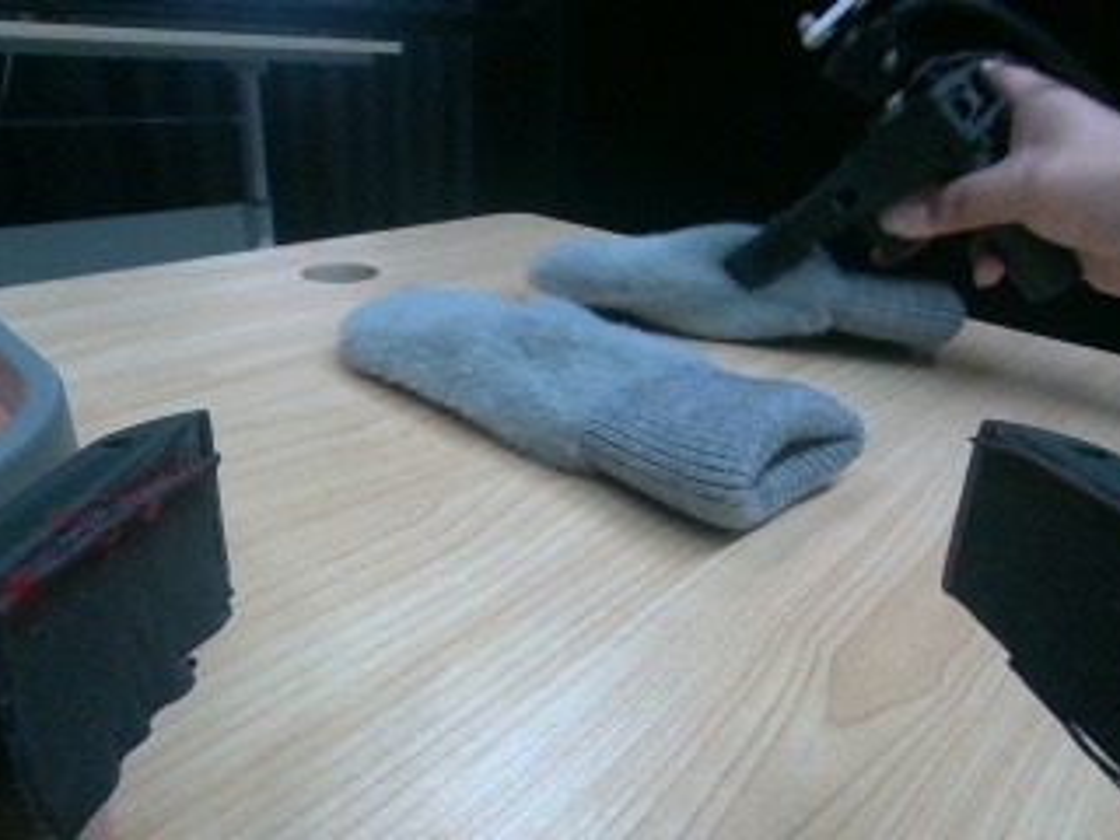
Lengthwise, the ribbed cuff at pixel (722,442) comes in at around 8.7 cm.
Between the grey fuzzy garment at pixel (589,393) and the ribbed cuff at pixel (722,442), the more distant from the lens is the grey fuzzy garment.
